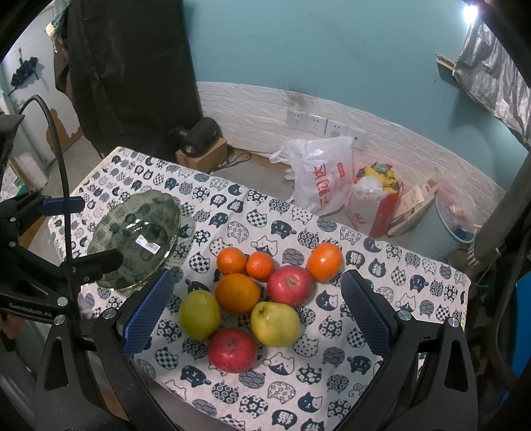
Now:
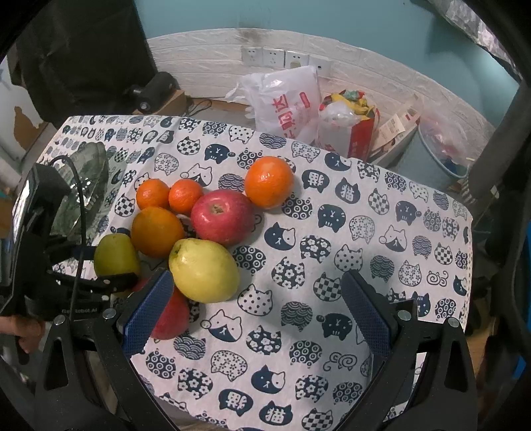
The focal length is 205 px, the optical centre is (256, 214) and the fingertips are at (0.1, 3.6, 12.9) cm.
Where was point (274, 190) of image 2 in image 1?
[330, 271]
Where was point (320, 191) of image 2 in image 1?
[358, 268]
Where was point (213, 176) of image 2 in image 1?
[278, 249]
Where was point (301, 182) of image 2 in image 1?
[344, 260]
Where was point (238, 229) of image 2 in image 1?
[304, 297]
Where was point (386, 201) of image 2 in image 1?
[404, 275]
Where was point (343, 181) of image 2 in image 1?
[375, 261]
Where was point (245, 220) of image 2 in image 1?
[309, 291]
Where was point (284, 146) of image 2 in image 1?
[335, 230]
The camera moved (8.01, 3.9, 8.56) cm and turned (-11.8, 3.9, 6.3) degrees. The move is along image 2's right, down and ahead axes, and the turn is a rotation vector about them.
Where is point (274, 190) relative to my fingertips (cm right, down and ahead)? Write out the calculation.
Match in image 1: (330, 271)
Lens distortion: too large to triangulate
Estimated depth: about 22.7 cm
Right of the camera = (x - centre x) * depth / focal length = (274 - 256) * 22.7 / 205 = 2.0 cm
Down from the camera = (y - centre y) * depth / focal length = (190 - 214) * 22.7 / 205 = -2.7 cm
Offset = (right, down, depth) - fingertips = (2.0, -2.7, 22.7) - (0.1, 3.6, 12.9) = (1.9, -6.3, 9.8) cm
Between the fingers? no
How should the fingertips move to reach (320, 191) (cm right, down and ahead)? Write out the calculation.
Match in image 1: (358, 268)
Lens distortion: too large to triangulate
Estimated depth: about 27.0 cm
Right of the camera: about 8.7 cm
Down from the camera: about -3.2 cm
Offset = (right, down, depth) - fingertips = (8.7, -3.2, 27.0) - (0.1, 3.6, 12.9) = (8.6, -6.8, 14.1) cm
Between the fingers? no
